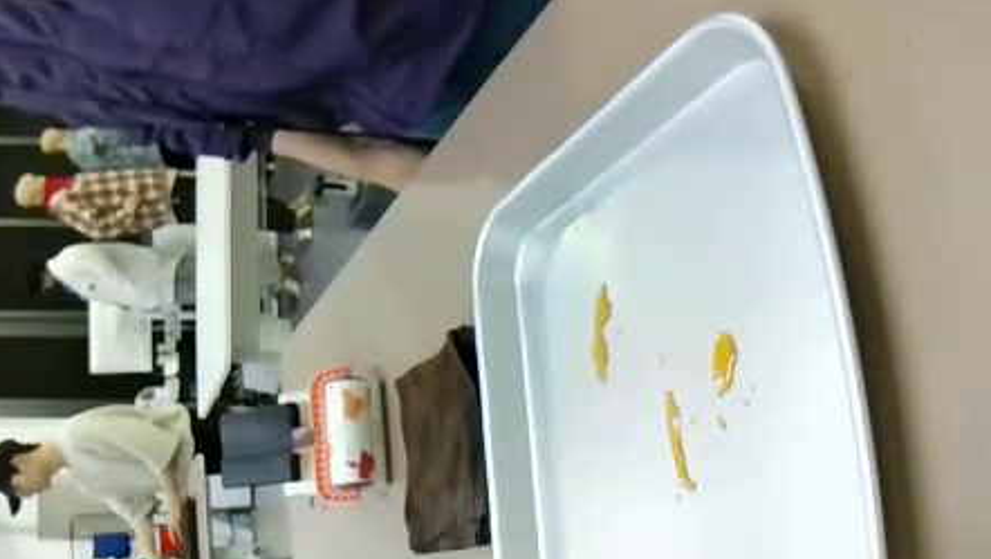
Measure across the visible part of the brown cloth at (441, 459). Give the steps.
Real span ≈ 15.4 cm
Endpoints: (434, 358), (449, 548)
Span in pixels = √((449 − 434)² + (548 − 358)²) = 191 px
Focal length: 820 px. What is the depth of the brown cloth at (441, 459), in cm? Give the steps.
Depth = focal length × real span / span in pixels = 820 × 15.4 / 191 = 66.1 cm
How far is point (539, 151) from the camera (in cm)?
53.4
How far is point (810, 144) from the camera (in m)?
0.286
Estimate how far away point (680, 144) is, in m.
0.393
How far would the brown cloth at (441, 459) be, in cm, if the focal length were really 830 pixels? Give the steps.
Depth = focal length × real span / span in pixels = 830 × 15.4 / 191 = 66.9 cm
